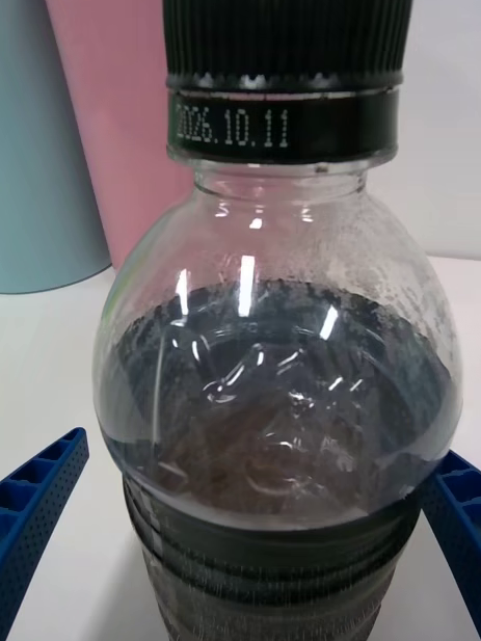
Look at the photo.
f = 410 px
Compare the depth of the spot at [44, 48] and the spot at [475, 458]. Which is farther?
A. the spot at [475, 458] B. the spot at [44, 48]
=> B
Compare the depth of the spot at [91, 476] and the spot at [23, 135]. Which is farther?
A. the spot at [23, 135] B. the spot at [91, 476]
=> A
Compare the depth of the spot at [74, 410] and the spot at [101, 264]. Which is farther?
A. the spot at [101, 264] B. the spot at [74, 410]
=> A
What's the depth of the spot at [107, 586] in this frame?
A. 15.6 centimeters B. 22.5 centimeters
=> A
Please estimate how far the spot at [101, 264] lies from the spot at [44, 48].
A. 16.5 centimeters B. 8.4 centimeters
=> A
